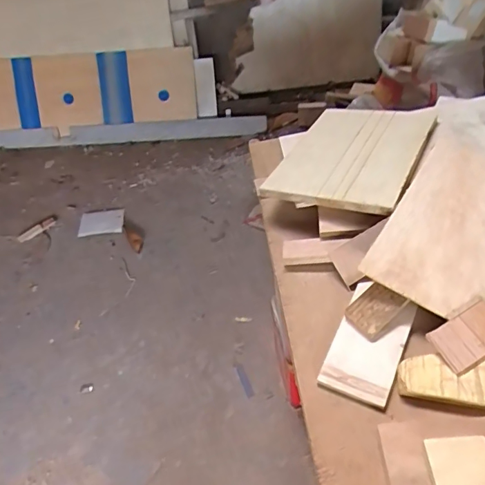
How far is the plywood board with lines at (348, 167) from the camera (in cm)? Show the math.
Opposite edges: (260, 194), (434, 107)
Real span ~ 35.4 cm
Span in pixels = sqrt((434 - 260)**2 + (194 - 107)**2) = 195 px
Focal length ~ 450 px
Distance from the camera = focal length * real span / span in pixels = 450 * 35.4 / 195 = 81.7 cm
